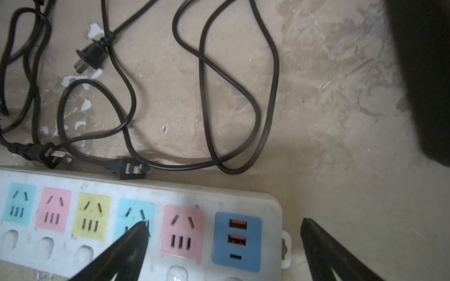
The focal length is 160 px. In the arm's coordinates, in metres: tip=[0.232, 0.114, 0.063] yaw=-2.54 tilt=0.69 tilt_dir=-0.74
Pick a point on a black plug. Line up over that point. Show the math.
Black plug: at (129, 169)
Where the gripper would land: (231, 217)
Offset right in the picture ≈ -0.096 m
Offset up in the picture ≈ 0.035 m
Picture right, in the arm's axes = (cos(yaw), sin(yaw)) = (cos(-2.54), sin(-2.54)) = (-0.824, -0.566)
Picture up, in the arm's axes = (-sin(yaw), cos(yaw)) = (0.566, -0.824)
Move = offset right × picture right + offset up × picture up = -0.096 × (-0.824, -0.566) + 0.035 × (0.566, -0.824) = (0.099, 0.025) m
Goal = tip + move = (0.232, 0.114) + (0.099, 0.025) = (0.331, 0.139) m
Length of the move = √(0.099² + 0.025²) = 0.102 m
Lined up already (within 0.02 m)? 0.102 ≥ 0.02, so no
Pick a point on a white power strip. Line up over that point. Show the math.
White power strip: at (216, 232)
Where the gripper would land: (231, 217)
Offset right in the picture ≈ -0.012 m
Offset up in the picture ≈ -0.010 m
Picture right, in the arm's axes = (cos(yaw), sin(yaw)) = (cos(-2.54), sin(-2.54)) = (-0.824, -0.566)
Picture up, in the arm's axes = (-sin(yaw), cos(yaw)) = (0.566, -0.824)
Move = offset right × picture right + offset up × picture up = -0.012 × (-0.824, -0.566) + (-0.010) × (0.566, -0.824) = (0.004, 0.015) m
Goal = tip + move = (0.232, 0.114) + (0.004, 0.015) = (0.236, 0.129) m
Length of the move = √(0.004² + 0.015²) = 0.016 m
Lined up already (within 0.02 m)? 0.016 < 0.02, so yes
